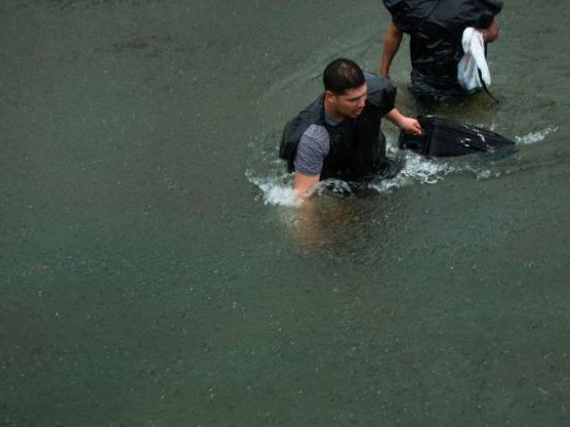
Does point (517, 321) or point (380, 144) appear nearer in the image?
point (517, 321)

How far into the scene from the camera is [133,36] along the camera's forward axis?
33.1ft

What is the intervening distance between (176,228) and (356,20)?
4099mm

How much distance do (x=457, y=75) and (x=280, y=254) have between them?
235 cm

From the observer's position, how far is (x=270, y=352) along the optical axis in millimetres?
5719

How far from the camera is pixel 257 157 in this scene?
7732 millimetres

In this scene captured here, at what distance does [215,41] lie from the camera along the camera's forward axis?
9.90m

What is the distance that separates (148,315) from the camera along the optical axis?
6.04 meters

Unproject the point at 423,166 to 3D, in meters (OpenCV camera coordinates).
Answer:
(0.90, -0.31, 7.39)

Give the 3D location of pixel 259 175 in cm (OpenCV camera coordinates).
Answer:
(-16, -25, 748)

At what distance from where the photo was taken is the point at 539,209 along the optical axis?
6957 mm

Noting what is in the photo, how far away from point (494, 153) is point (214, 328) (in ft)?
8.40

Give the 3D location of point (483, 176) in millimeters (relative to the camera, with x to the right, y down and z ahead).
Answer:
(1282, -239, 7338)

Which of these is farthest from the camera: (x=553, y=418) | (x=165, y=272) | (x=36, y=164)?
(x=36, y=164)

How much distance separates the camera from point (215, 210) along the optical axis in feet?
23.2

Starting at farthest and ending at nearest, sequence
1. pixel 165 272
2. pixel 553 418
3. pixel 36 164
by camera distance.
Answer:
1. pixel 36 164
2. pixel 165 272
3. pixel 553 418

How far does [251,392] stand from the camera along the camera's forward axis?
214 inches

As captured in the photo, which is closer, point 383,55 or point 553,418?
point 553,418

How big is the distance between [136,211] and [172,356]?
5.22 ft

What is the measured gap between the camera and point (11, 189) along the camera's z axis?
7.41 meters

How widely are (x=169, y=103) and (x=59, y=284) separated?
103 inches

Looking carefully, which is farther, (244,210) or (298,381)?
(244,210)

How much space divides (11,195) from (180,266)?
4.93 ft
